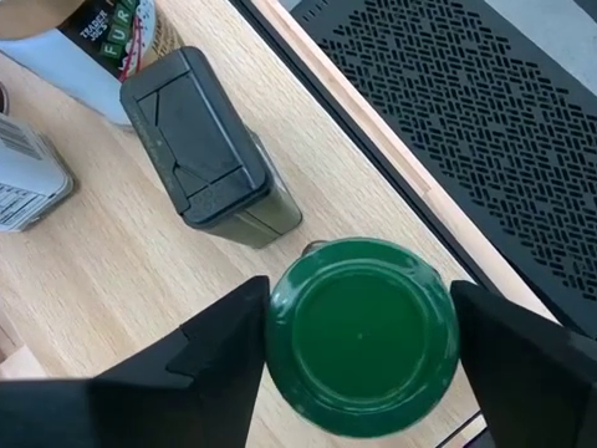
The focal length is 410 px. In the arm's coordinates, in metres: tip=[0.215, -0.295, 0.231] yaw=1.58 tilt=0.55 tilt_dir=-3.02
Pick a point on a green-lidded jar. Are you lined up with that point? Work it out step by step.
Green-lidded jar: at (360, 335)
Where the gripper would land: (362, 295)
Gap right in the image: about -0.001 m
Gap up in the image: about -0.009 m
Image right, in the arm's axes = (cos(yaw), sin(yaw)) = (cos(1.58), sin(1.58)) = (-0.009, 1.000)
Image up, in the arm's axes = (-sin(yaw), cos(yaw)) = (-1.000, -0.009)
Move = gap right * image right + gap up * image up = -0.001 * (-0.009, 1.000) + (-0.009) * (-1.000, -0.009) = (0.009, -0.001) m
Target = tip + move = (0.215, -0.295) + (0.009, -0.001) = (0.224, -0.296) m
Length of the move = sqrt(0.009^2 + (-0.001)^2) = 0.009 m
Lined up (within 0.02 m)? 0.009 < 0.02, so yes
